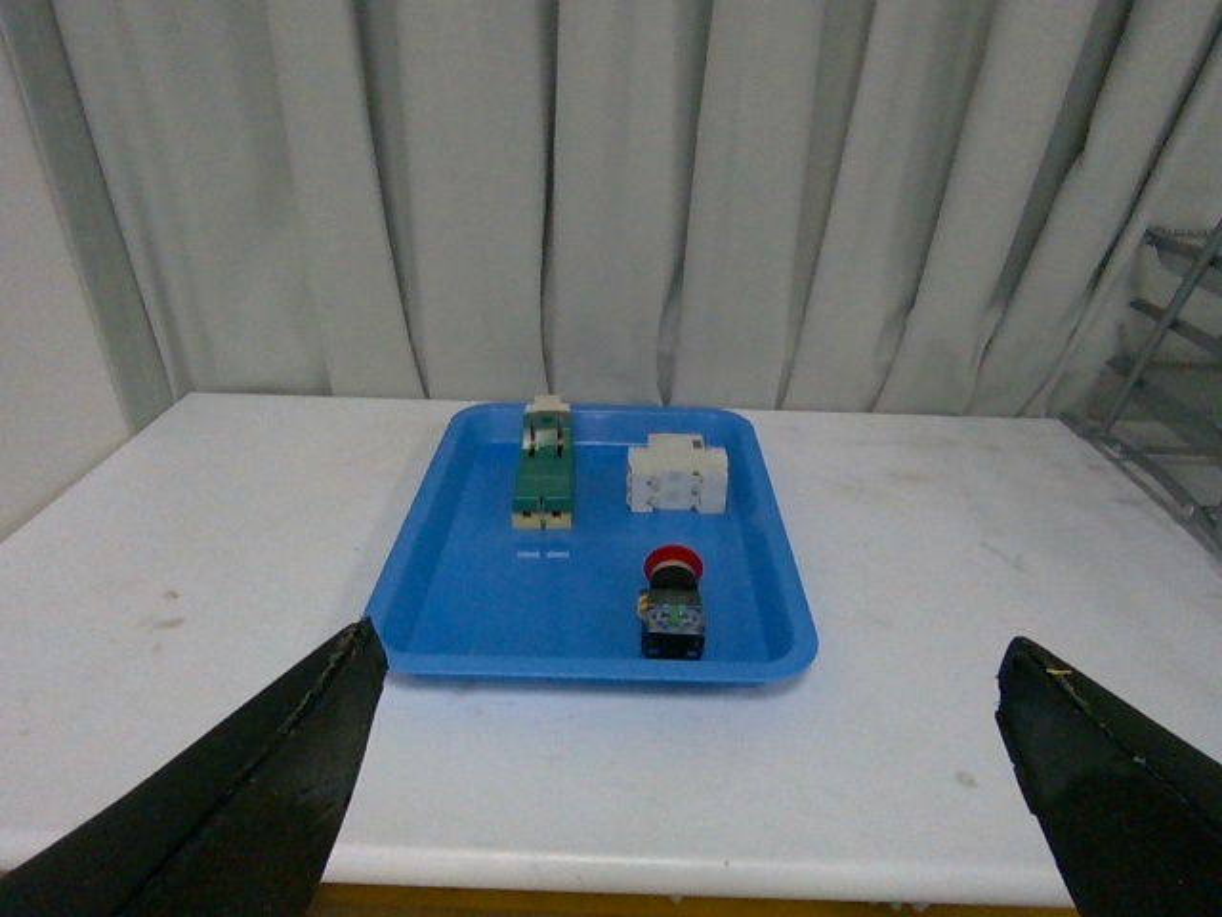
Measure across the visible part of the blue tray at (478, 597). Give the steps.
Real size ≈ 26.0 cm
Edge pixels: (397, 540), (788, 547)
Size in pixels = sqrt((788 - 397)^2 + (547 - 540)^2) = 391 px
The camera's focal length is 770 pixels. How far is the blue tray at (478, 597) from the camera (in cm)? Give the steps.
Depth = focal length * real size / size in pixels = 770 * 26.0 / 391 = 51.2 cm
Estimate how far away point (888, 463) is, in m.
0.668
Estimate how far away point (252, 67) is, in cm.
59.0
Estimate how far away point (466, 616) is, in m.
0.488
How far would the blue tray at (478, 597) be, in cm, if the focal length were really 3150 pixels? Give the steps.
Depth = focal length * real size / size in pixels = 3150 * 26.0 / 391 = 209.5 cm
